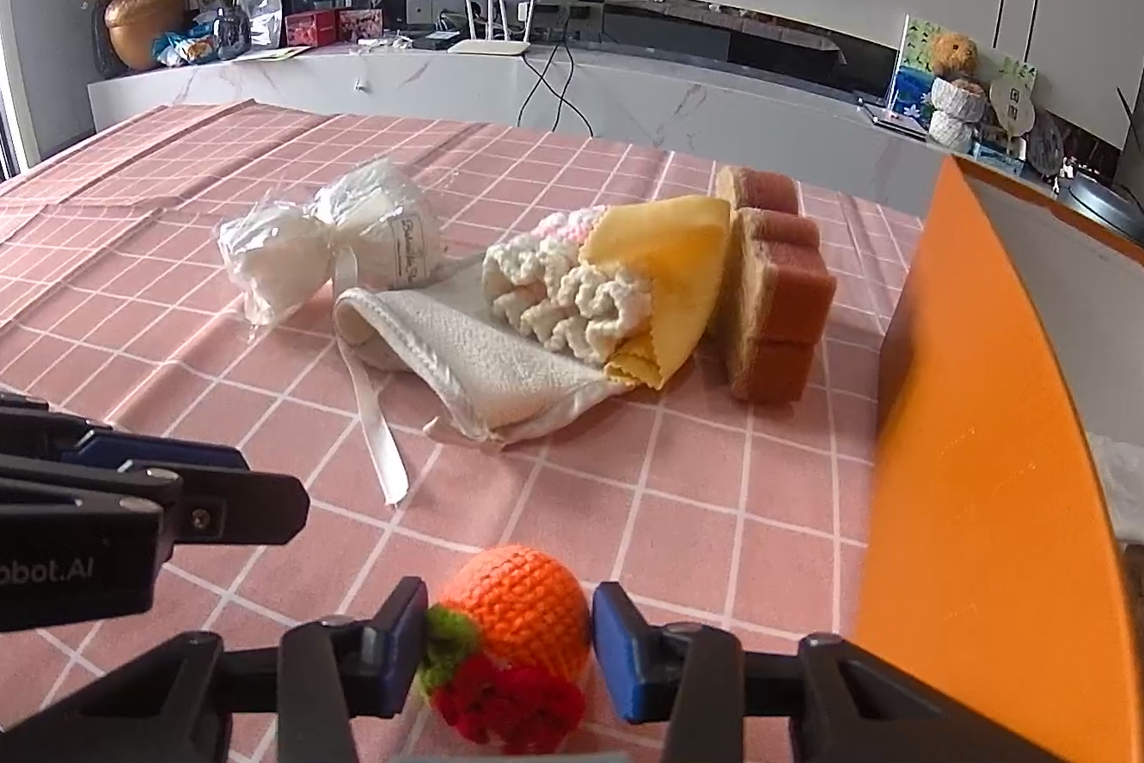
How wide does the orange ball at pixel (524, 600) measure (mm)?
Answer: I'd estimate 36 mm.
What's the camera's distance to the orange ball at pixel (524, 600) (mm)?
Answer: Close to 137 mm.
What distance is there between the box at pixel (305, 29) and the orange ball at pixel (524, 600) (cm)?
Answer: It comes to 212.4 cm.
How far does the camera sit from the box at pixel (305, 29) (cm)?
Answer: About 165.1 cm from the camera.
